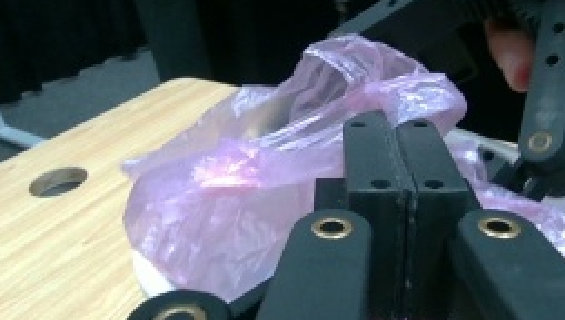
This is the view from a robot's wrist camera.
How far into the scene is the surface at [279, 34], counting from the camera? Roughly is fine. Looks like 1.5 m.
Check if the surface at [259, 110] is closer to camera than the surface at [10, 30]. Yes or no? Yes
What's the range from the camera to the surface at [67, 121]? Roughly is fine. Approximately 2.1 m.
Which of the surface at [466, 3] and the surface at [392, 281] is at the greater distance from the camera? The surface at [466, 3] is the farther one.
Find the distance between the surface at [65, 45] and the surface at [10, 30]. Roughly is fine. About 0.3 m apart.
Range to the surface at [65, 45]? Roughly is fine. The depth is 2.5 m.
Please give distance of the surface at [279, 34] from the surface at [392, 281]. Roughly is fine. 1.5 m
